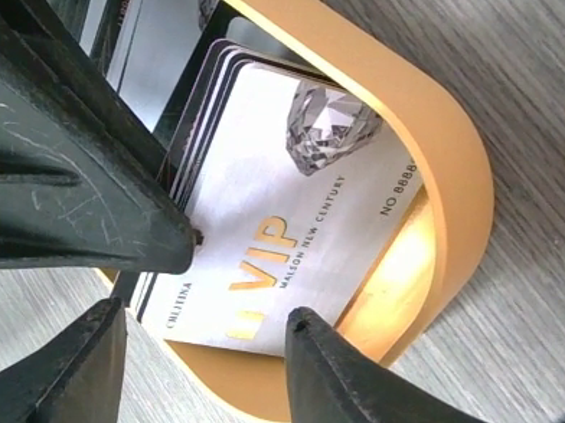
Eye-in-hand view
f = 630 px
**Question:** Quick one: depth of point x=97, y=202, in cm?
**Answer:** It's 13.9 centimeters away.

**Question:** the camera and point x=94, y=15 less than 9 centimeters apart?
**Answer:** no

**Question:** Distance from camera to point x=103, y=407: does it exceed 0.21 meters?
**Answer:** no

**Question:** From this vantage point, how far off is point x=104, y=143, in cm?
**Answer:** Approximately 13.4 centimeters.

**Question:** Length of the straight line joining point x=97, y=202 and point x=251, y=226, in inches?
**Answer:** That's roughly 1.6 inches.

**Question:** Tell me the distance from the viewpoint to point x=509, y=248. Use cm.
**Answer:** 16.4 centimeters, roughly.

